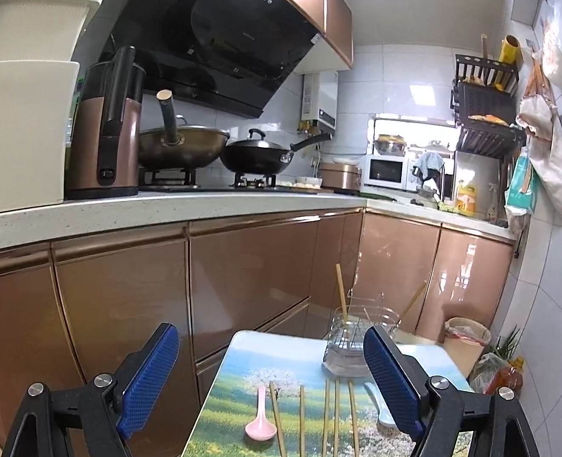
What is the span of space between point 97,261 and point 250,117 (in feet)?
3.820

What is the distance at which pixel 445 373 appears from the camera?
0.477 m

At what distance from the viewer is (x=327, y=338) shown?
4.124 ft

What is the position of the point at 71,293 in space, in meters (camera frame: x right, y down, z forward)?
(-0.310, 0.088, 0.288)

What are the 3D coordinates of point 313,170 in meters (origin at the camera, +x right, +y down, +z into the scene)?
(0.252, -0.453, 1.991)

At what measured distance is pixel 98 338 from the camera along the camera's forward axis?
1.077 ft

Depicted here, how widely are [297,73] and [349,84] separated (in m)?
0.521

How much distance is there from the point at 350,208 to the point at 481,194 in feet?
3.506

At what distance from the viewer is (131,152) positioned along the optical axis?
40.2 cm

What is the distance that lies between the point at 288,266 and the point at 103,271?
56.0cm

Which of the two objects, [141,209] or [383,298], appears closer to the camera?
[141,209]

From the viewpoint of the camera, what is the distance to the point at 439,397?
59mm

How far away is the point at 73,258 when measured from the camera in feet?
0.951

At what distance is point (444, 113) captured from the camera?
5.026ft

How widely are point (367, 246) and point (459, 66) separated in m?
1.241

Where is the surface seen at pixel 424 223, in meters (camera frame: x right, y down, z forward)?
(0.749, -0.041, 1.233)

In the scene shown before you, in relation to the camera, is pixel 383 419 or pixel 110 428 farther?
pixel 383 419

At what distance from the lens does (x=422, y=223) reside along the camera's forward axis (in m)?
1.241

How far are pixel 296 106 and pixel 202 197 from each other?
1.455 metres

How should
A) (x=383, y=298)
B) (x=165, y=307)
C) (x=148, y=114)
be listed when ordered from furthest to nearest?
(x=383, y=298), (x=148, y=114), (x=165, y=307)

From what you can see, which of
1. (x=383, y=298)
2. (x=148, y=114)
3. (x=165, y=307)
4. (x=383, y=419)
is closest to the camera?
(x=383, y=419)

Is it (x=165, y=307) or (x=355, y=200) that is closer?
(x=165, y=307)

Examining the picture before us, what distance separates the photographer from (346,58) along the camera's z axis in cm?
129.0
